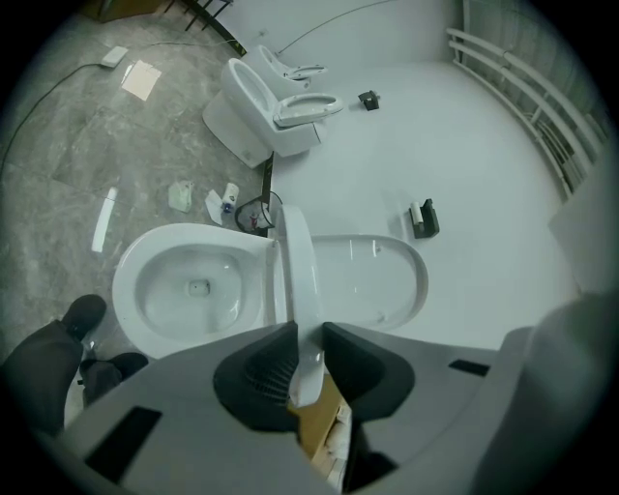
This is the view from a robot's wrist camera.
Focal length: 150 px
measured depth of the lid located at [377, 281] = 525 millimetres
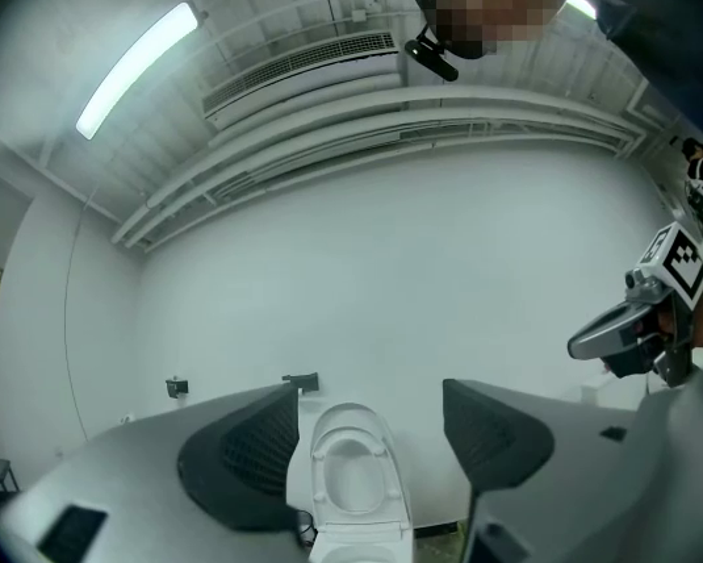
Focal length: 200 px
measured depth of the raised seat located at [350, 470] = 658 millimetres
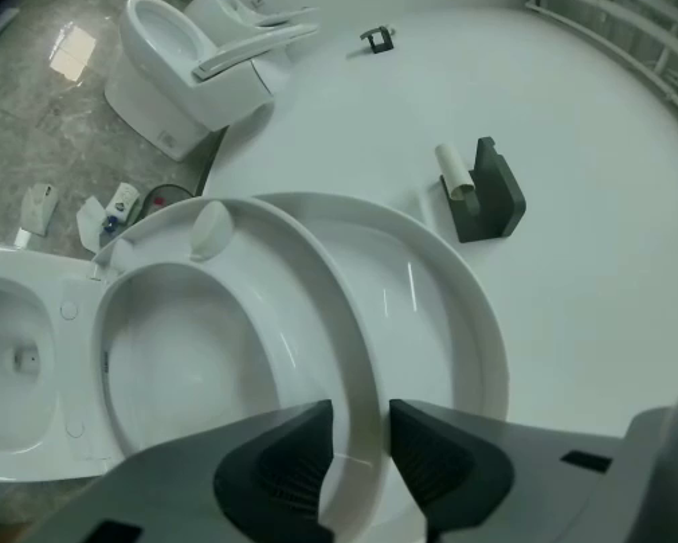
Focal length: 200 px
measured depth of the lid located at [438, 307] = 167 millimetres
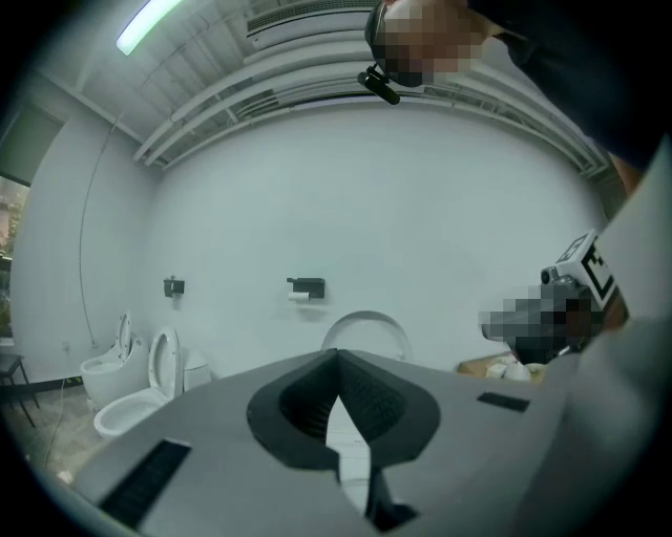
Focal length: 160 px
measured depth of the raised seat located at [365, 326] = 596 millimetres
